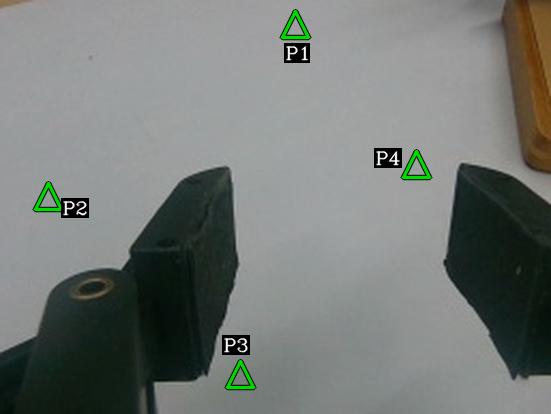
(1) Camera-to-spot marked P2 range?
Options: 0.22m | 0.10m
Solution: 0.22m
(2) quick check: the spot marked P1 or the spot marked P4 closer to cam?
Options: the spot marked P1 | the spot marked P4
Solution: the spot marked P4
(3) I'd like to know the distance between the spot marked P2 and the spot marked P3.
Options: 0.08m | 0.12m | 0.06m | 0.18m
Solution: 0.12m
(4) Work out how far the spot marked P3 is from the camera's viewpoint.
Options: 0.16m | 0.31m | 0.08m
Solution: 0.16m
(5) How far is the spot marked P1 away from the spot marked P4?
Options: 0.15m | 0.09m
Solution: 0.15m
